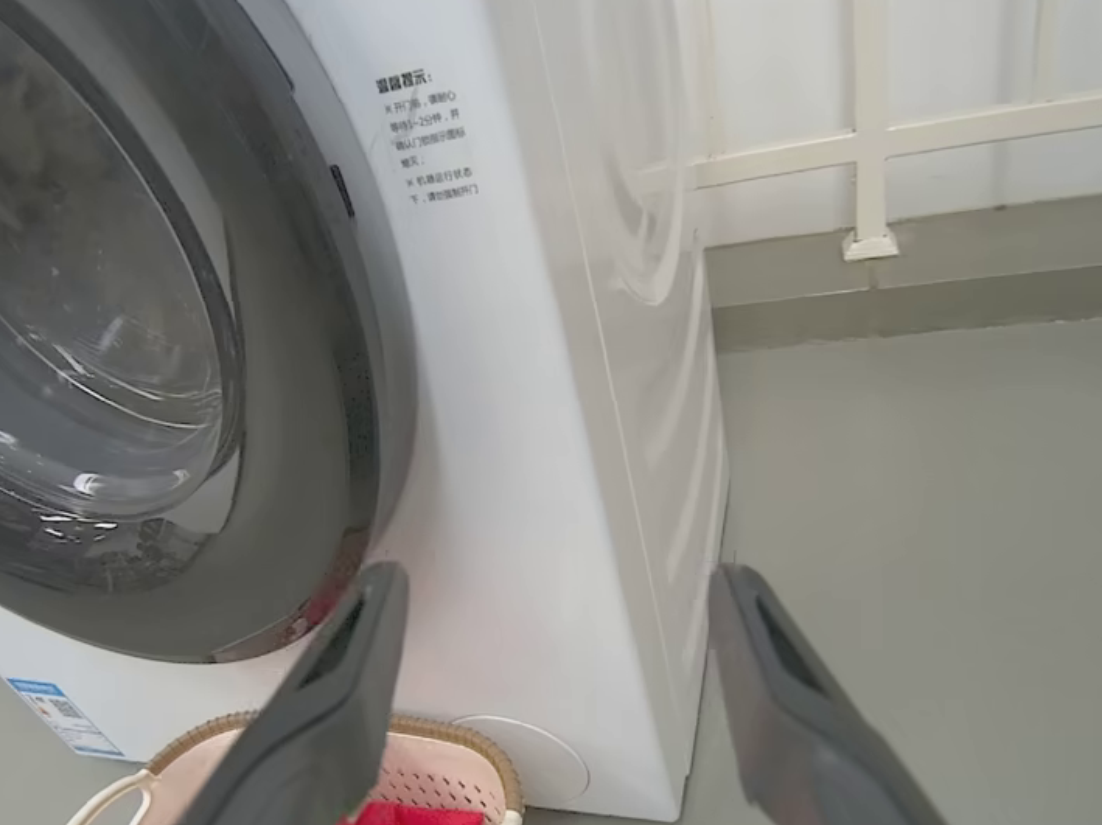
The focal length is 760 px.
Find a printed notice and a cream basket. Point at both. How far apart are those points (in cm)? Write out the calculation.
Printed notice: at (420, 103), depth ≈ 28.3 cm
Cream basket: at (448, 771), depth ≈ 49.7 cm
Offset in the image plane ≈ 33.7 cm
Depth offset = 49.7 - 28.3 = 21.4 cm
Total distance = sqrt(offset in the image plane^2 + depth offset^2) = sqrt(33.7^2 + 21.4^2) = 39.9 cm
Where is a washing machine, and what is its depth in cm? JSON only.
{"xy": [33, 266], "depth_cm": 43.2}
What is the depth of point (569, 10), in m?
0.336
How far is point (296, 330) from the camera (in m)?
0.309
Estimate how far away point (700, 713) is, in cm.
60.4
